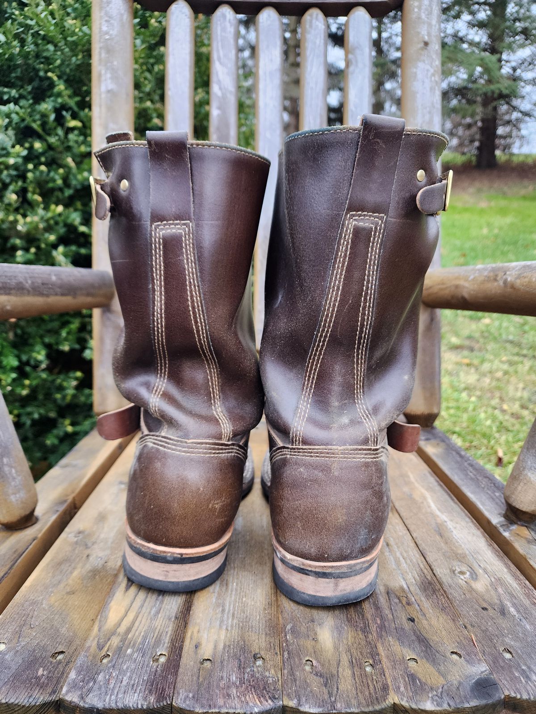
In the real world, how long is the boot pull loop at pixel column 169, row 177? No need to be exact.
6 centimeters
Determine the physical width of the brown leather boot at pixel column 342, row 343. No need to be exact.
10 centimeters
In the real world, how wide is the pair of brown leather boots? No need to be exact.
19 centimeters
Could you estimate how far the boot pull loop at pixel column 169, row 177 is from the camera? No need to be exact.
41 centimeters
